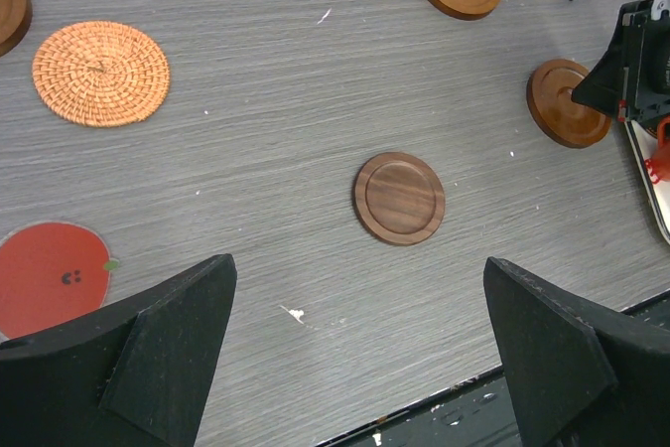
(1) If this photo were flipped horizontally, which side would the woven coaster seen at (x=101, y=72) be on, right or left?
Solution: right
(2) Is the claim 'the orange fruit-print coaster seen at (x=43, y=277) is not on the left side of the photo' correct?
Solution: no
